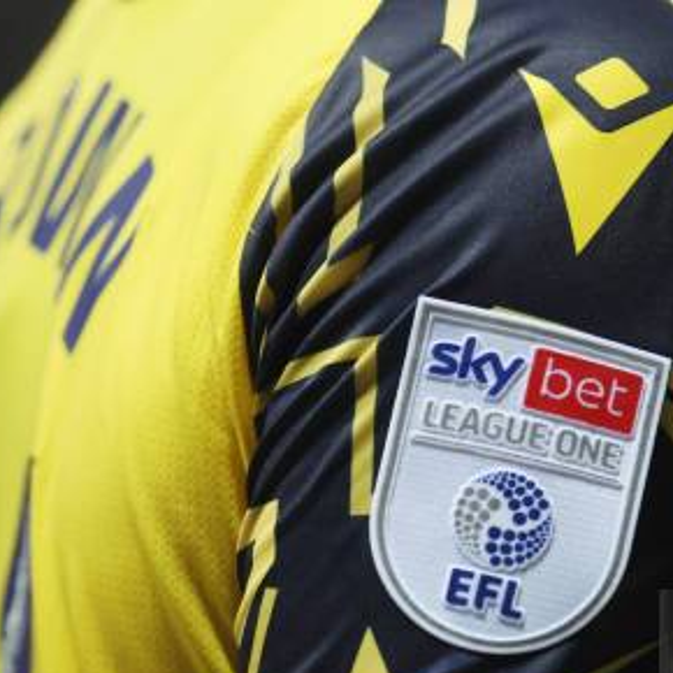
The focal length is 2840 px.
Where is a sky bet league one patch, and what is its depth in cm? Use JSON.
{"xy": [514, 474], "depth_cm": 69.2}
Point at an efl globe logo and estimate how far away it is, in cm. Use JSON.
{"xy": [502, 520], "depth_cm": 68.9}
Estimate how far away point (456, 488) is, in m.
0.692
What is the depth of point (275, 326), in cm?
70.0
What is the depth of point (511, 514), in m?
0.690
